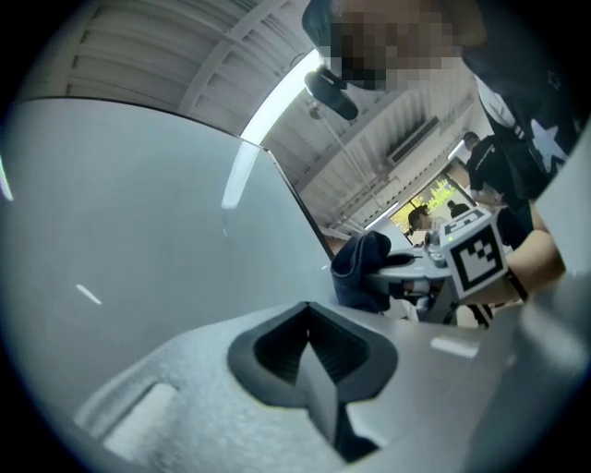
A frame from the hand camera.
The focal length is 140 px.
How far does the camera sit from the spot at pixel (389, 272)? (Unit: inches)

5.8

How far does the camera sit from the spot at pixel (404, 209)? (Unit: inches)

140.1

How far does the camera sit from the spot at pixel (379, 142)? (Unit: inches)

68.6

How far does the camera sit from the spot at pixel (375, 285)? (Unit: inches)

6.1

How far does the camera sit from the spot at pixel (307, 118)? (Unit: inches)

47.9

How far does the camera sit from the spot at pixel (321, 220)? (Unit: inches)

112.3

